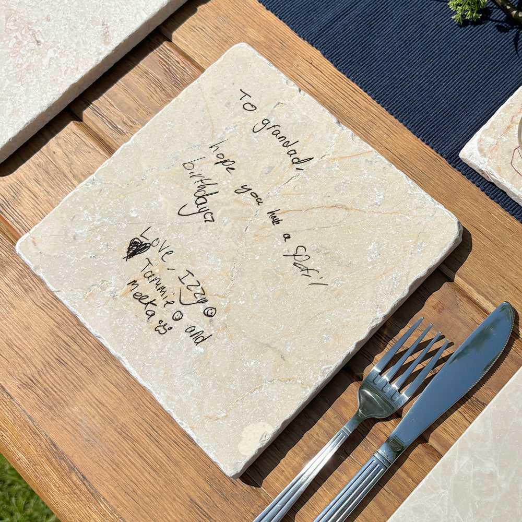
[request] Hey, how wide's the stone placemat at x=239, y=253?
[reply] The stone placemat at x=239, y=253 measures 0.199 m across.
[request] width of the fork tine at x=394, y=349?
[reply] The breadth of the fork tine at x=394, y=349 is about 0.004 m.
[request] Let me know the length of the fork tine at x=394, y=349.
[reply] The estimate for the length of the fork tine at x=394, y=349 is 0.045 m.
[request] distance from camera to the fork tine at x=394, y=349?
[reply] From the viewpoint of this photo, the fork tine at x=394, y=349 is 0.471 m away.
